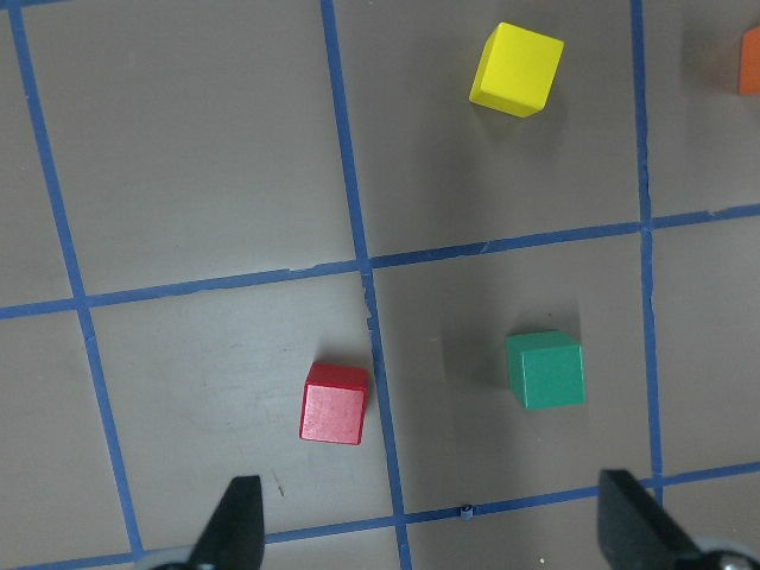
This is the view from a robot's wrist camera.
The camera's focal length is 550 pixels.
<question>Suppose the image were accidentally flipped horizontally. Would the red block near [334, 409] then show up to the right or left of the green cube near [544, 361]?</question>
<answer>Right.</answer>
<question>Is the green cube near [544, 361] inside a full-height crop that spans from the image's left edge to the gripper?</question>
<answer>No.</answer>
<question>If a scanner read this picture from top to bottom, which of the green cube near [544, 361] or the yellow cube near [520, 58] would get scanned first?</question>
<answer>The yellow cube.</answer>
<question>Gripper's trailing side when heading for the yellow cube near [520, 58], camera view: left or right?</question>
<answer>Left.</answer>
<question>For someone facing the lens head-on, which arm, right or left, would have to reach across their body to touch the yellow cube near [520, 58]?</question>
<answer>Right.</answer>
